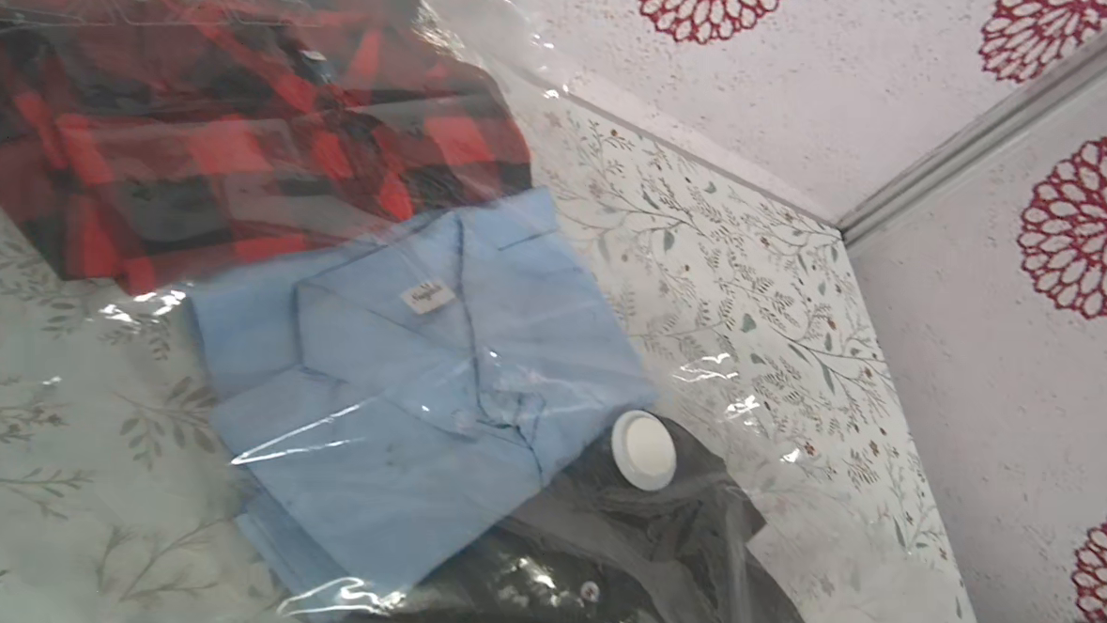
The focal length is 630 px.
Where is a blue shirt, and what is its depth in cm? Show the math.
Position in the image: (425, 366)
Endpoints: (234, 451), (631, 345)
Size in the image = sqrt((631 - 234)^2 + (451 - 345)^2) = 411 px
Actual size ≈ 26.5 cm
Depth = focal length * actual size / size in the image = 630 * 26.5 / 411 = 40.6 cm
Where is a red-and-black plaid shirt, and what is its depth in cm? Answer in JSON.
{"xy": [200, 103], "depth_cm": 34.2}
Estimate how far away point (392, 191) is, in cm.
40.3
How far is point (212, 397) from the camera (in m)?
0.307
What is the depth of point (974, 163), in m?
0.842
